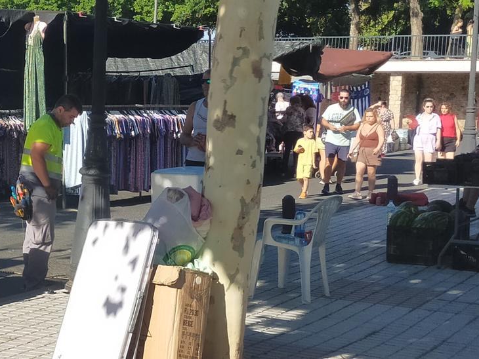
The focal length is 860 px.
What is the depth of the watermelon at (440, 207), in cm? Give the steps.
Edge pixels: (426, 206), (453, 208)
True size: about 31.5 cm
Size in the image = sqrt((453 - 426)^2 + (208 - 206)^2) = 27 px
Distance = focal length * true size / size in the image = 860 * 31.5 / 27 = 1003.3 cm
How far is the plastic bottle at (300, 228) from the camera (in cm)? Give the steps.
Edge pixels: (302, 211), (303, 243)
True size: about 28.6 cm
Size in the image = sqrt((303 - 302)^2 + (243 - 211)^2) = 32 px
Distance = focal length * true size / size in the image = 860 * 28.6 / 32 = 768.6 cm
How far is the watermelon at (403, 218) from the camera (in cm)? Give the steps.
Edge pixels: (390, 216), (417, 216)
True size: about 28.6 cm
Size in the image = 417 - 390 = 27 px
Distance = focal length * true size / size in the image = 860 * 28.6 / 27 = 911.0 cm
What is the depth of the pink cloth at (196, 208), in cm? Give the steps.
Edge pixels: (188, 186), (200, 225)
True size: about 23.0 cm
Size in the image = sqrt((200 - 188)^2 + (225 - 186)^2) = 41 px
Distance = focal length * true size / size in the image = 860 * 23.0 / 41 = 482.4 cm
